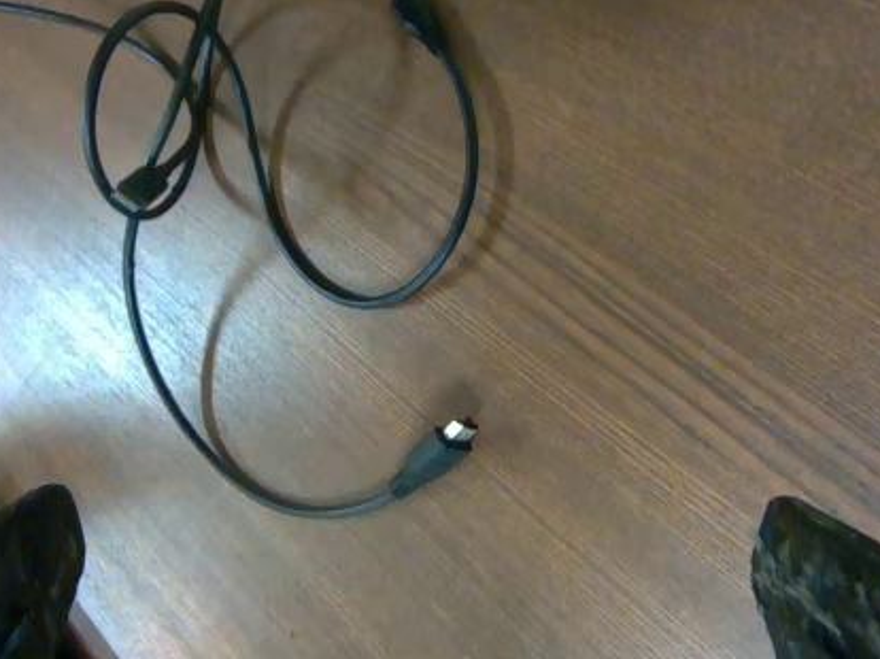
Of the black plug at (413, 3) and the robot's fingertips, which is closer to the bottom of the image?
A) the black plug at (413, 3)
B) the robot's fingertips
B
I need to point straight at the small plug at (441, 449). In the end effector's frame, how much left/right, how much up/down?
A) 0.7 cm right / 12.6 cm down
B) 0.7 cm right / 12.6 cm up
A
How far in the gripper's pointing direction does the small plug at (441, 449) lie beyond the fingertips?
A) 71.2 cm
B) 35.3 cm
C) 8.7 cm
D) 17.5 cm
D
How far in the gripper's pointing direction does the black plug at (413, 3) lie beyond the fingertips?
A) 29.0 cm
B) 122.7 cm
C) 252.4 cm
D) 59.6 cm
A
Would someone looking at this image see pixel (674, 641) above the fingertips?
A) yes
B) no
B
